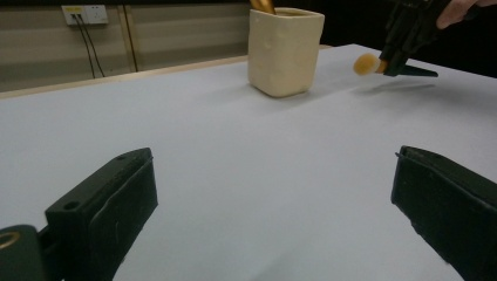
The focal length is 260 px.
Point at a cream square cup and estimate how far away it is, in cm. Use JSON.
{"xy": [285, 32], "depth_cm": 31.1}
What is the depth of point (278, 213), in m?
0.197
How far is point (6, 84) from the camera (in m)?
1.099
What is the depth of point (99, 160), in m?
0.237
